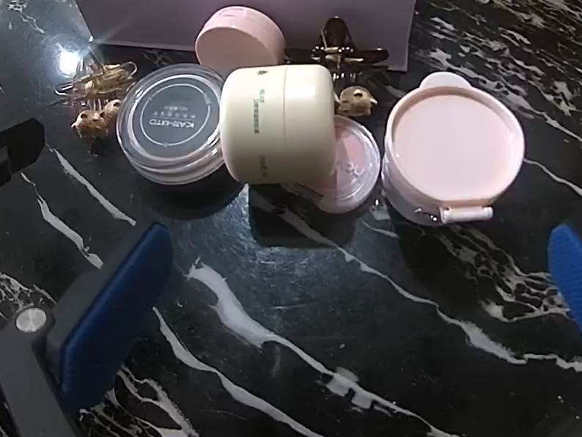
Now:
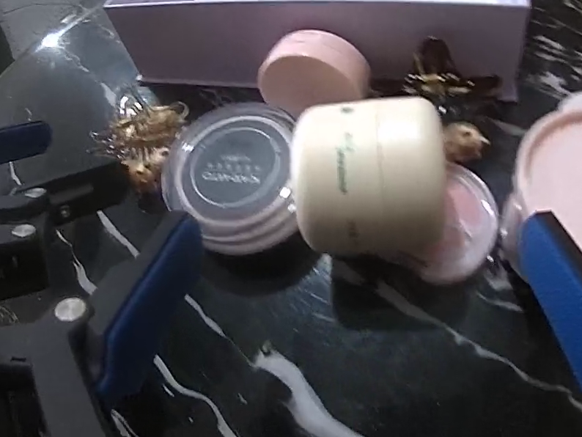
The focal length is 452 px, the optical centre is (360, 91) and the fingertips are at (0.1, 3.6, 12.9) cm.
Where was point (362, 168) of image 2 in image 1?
[271, 119]
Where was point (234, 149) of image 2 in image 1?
[175, 100]
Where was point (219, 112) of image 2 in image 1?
[162, 71]
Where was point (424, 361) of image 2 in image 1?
[320, 274]
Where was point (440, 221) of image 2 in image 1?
[329, 163]
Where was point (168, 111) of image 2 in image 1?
[119, 69]
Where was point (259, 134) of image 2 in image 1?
[194, 89]
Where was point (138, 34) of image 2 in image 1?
[93, 3]
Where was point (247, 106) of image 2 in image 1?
[185, 66]
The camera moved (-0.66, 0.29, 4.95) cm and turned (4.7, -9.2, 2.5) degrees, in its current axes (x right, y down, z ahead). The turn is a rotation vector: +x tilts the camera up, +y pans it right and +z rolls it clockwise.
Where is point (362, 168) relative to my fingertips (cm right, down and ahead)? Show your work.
In image 1: (271, 119)
Lens distortion: too large to triangulate
Depth ≈ 13.1 cm
Right of the camera = (x − centre x) × depth / focal length = (362 − 360) × 13.1 / 452 = 0.1 cm
Down from the camera = (y − centre y) × depth / focal length = (168 − 91) × 13.1 / 452 = 2.2 cm
Offset = (right, down, depth) − fingertips = (0.1, 2.2, 13.1) − (0.1, 3.6, 12.9) = (0.0, -1.4, 0.2) cm
If I closed now, would that point be between the fingertips? maybe
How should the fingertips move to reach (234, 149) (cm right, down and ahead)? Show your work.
In image 1: (175, 100)
Lens distortion: too large to triangulate
Depth ≈ 18.1 cm
Right of the camera ≈ -5.2 cm
Down from the camera ≈ 2.4 cm
Offset = (right, down, depth) − fingertips = (-5.2, 2.4, 18.1) − (0.1, 3.6, 12.9) = (-5.3, -1.2, 5.2) cm
If I closed now, would that point be between the fingertips? no
